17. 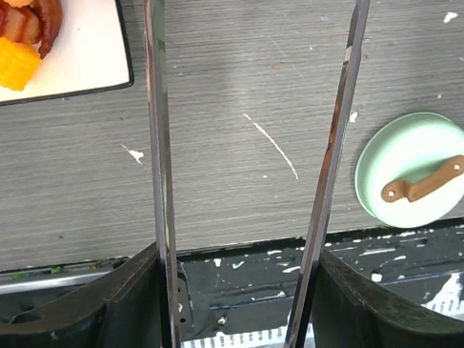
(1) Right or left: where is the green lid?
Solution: Right.
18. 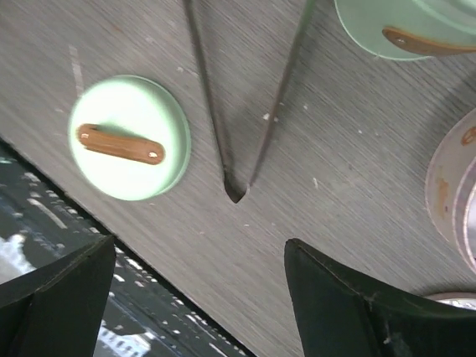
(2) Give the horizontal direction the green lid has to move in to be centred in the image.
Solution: Right.
